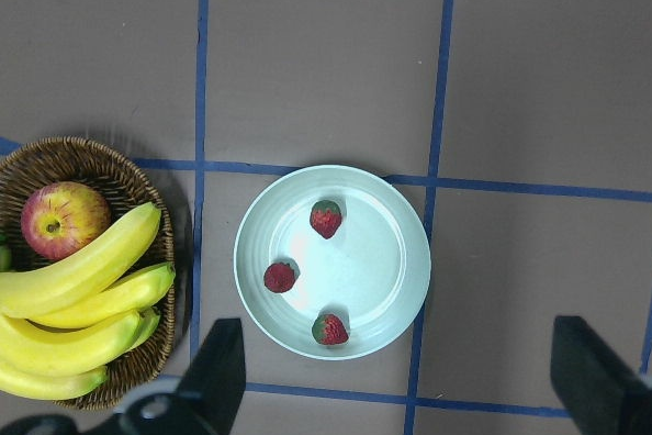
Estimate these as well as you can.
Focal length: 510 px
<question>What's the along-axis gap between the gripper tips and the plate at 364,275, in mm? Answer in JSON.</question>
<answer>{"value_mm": 351}</answer>
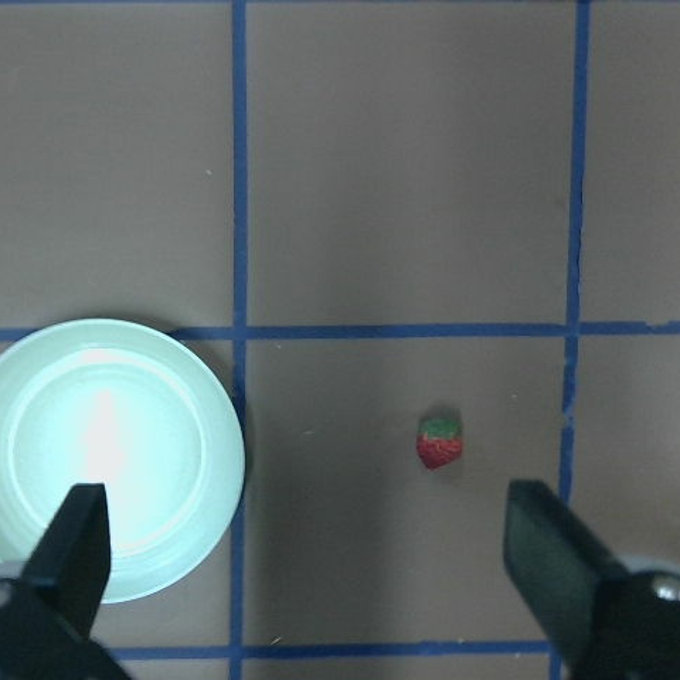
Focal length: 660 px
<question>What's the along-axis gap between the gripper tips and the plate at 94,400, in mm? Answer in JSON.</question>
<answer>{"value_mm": 295}</answer>
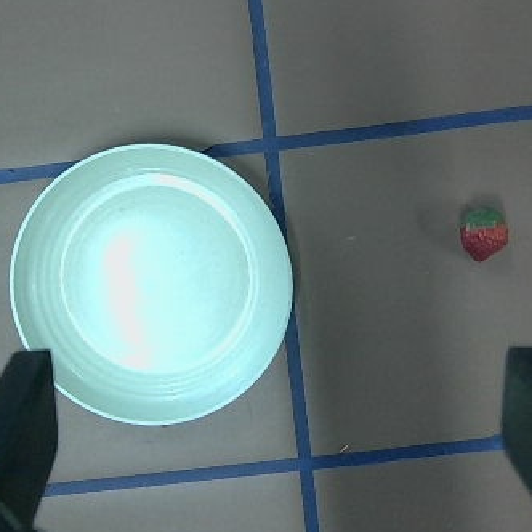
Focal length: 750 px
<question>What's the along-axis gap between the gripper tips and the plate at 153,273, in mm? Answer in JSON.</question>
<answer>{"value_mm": 359}</answer>
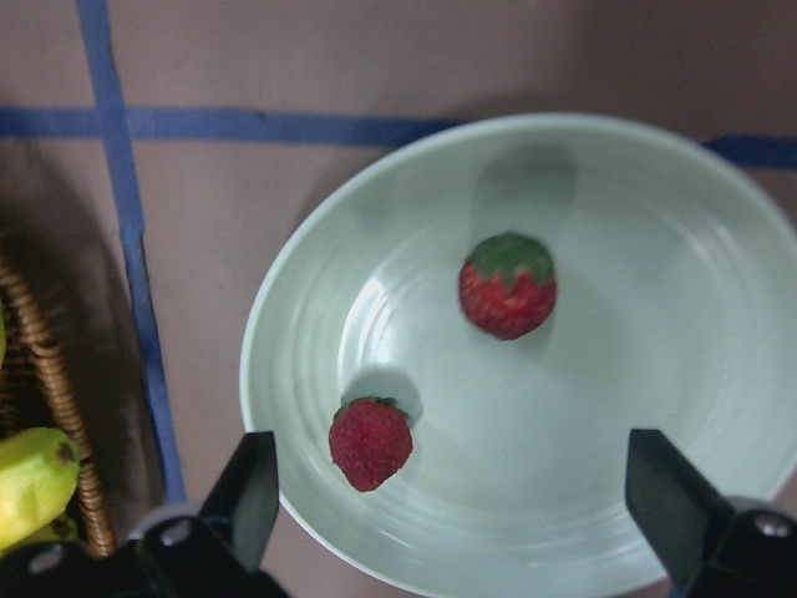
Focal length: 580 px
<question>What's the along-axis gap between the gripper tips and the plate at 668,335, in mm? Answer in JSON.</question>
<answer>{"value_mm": 49}</answer>
